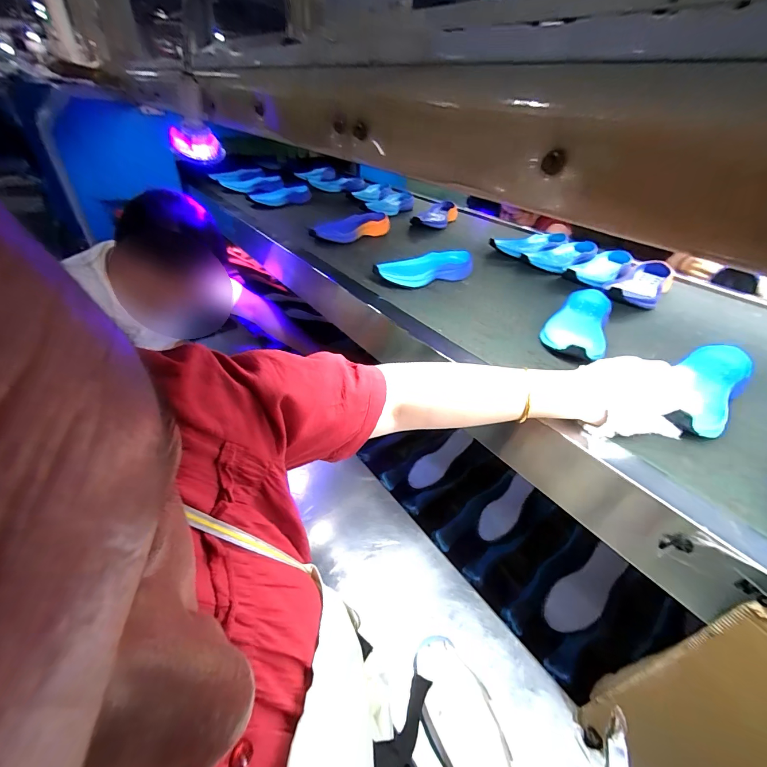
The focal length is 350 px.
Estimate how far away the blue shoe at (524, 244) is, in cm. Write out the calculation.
Edges: (492, 247), (567, 238)
Actual size across the view ≈ 19.7 cm
Apparent size = √((567 - 492)² + (247 - 238)²) = 76 px
Depth = focal length · actual size / apparent size = 350 · 19.7 / 76 = 90.7 cm
